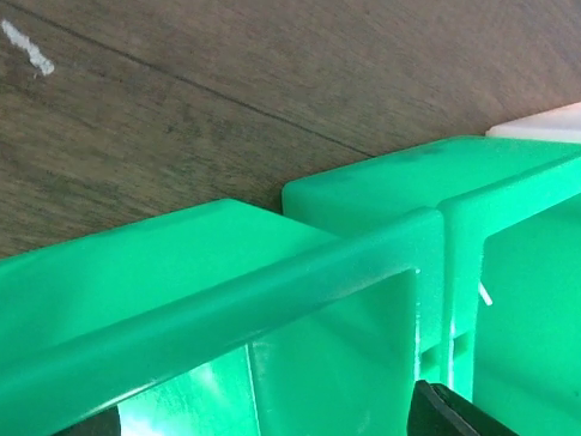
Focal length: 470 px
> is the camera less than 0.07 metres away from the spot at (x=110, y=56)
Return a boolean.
false
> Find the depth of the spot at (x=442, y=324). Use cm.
10.5
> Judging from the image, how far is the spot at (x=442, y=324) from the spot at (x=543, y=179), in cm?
4.5
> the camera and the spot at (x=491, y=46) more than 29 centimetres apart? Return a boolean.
false
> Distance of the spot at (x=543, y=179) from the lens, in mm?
119
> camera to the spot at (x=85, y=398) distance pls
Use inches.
2.4
